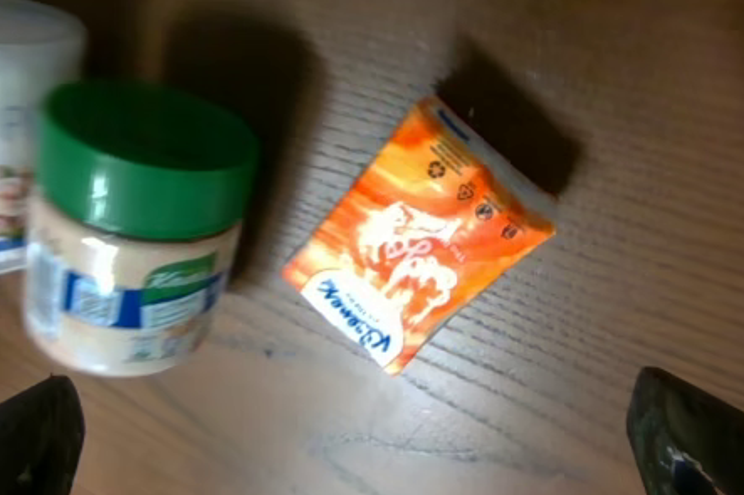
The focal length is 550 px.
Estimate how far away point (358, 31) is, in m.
0.171
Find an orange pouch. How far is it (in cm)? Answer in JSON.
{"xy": [434, 225], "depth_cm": 14.9}
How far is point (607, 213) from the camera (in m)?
0.162
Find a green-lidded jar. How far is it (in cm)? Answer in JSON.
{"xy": [150, 155], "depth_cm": 14.9}
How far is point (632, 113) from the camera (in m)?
0.151
